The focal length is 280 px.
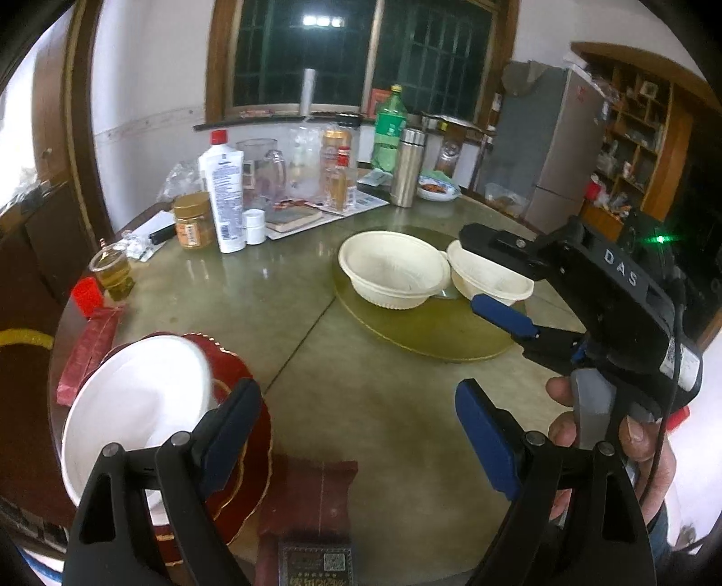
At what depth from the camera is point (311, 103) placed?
3.984 ft

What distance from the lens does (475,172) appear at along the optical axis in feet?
4.188

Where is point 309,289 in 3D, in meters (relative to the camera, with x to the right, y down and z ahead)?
(-0.069, -0.023, 0.392)

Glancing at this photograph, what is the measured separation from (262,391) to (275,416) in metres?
0.032

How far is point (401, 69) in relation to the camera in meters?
1.278

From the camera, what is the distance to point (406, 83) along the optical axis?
1.365 meters

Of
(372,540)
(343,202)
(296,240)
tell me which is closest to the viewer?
(372,540)

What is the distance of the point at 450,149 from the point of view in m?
1.304

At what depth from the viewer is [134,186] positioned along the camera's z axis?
3.804ft

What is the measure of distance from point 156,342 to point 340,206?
0.450 m

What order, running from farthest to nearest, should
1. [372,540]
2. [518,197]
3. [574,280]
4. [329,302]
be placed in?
[518,197] → [329,302] → [372,540] → [574,280]

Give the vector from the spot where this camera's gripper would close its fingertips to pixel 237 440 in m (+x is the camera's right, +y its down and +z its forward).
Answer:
(-0.043, 0.014, -0.046)

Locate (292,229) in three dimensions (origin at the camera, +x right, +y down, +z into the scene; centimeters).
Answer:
(-11.5, -13.2, 46.3)

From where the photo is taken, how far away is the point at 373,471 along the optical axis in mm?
223

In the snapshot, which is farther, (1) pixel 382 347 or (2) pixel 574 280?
(1) pixel 382 347

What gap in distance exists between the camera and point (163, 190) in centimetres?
53.3

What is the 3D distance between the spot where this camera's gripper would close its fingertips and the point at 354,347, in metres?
0.198

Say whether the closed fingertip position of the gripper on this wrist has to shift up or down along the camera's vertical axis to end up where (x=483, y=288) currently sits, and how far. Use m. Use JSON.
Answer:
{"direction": "up", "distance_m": 0.056}

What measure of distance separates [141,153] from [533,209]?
7.610ft

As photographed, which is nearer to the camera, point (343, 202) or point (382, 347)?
point (382, 347)

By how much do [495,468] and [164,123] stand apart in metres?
1.806

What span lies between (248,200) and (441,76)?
1.827m

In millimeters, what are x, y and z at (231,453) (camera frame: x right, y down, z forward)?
(-44, 51, 79)

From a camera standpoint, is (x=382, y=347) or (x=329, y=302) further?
(x=329, y=302)

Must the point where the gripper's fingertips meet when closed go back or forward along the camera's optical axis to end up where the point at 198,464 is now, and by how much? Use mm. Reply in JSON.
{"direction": "back", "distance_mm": 68}

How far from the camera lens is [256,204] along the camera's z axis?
1.553 ft

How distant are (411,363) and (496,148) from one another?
1849 millimetres
